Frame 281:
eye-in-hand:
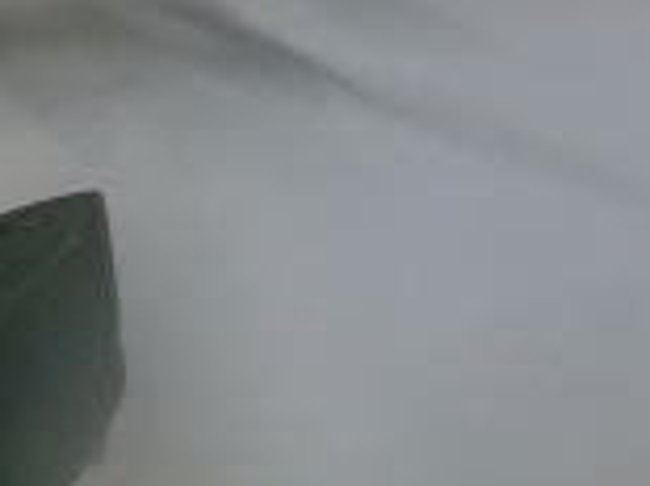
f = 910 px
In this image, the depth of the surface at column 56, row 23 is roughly 42.5 centimetres.
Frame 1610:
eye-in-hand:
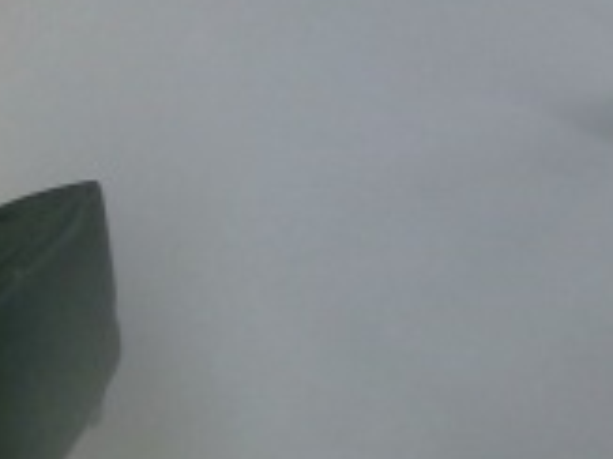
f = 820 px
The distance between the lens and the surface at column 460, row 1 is 31.9 centimetres.
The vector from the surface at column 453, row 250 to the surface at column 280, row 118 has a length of 8.9 centimetres.
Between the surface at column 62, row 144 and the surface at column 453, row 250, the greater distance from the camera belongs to the surface at column 62, row 144.
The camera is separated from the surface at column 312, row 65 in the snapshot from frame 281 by 36.2 centimetres.
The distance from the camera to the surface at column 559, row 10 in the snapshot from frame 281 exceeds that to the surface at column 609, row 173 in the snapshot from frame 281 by 10.2 centimetres.
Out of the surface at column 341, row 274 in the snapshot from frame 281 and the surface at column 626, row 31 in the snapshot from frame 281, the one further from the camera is the surface at column 626, row 31 in the snapshot from frame 281.
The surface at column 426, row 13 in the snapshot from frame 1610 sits 31.7 centimetres from the camera.
